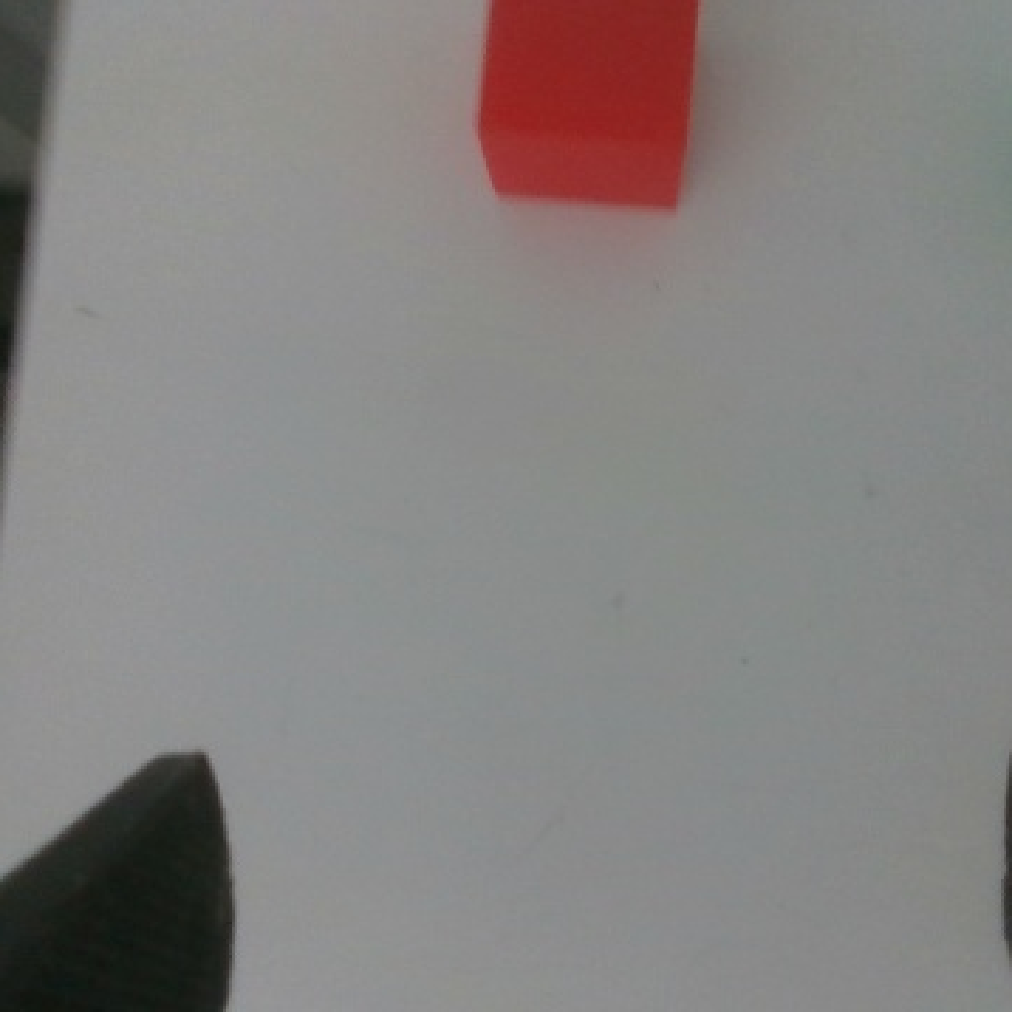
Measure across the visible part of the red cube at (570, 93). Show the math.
True size: about 4.7 cm
Opposite edges: (482, 86), (691, 103)
Size in pixels = sqrt((691 - 482)^2 + (103 - 86)^2) = 210 px
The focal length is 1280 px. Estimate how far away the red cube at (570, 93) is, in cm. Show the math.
Distance = focal length * true size / size in pixels = 1280 * 4.7 / 210 = 28.6 cm
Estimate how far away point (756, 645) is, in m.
0.33
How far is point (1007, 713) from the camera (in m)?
0.33
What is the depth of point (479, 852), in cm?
32.9
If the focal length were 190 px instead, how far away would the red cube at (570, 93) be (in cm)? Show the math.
Distance = focal length * true size / size in pixels = 190 * 4.7 / 210 = 4.3 cm
